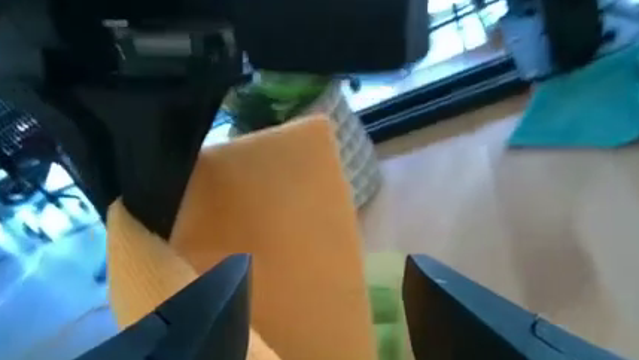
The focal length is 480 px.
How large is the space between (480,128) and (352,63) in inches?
17.98

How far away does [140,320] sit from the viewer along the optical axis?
0.221ft

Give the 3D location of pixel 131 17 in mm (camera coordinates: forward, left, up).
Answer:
(146, 58, 50)

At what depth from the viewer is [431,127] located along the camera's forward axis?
59.2 centimetres

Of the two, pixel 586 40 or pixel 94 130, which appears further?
pixel 586 40

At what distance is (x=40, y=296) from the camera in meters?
2.994

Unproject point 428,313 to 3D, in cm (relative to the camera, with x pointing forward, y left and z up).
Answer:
(9.3, -2.1, -2.5)

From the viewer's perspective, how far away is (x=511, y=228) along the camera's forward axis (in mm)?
401

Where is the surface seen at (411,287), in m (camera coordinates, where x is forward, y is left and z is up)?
(0.102, -0.019, -0.023)

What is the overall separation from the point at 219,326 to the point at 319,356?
0.640 ft

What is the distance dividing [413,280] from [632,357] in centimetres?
25.2

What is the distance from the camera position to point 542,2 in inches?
19.83

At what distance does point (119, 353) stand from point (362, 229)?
1.459ft

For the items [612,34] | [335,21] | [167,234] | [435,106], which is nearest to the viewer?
[335,21]

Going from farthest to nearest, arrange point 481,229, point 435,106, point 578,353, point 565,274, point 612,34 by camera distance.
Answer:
point 435,106 > point 612,34 > point 481,229 > point 565,274 > point 578,353

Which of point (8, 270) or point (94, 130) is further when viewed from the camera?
point (8, 270)

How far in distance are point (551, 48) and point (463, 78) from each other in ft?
0.342

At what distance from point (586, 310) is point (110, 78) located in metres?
0.311

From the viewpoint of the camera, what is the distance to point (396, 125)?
1.980ft

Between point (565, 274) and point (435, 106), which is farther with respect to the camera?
point (435, 106)

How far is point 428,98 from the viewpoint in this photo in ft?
2.013

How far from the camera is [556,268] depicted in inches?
13.85

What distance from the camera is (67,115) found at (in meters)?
0.155
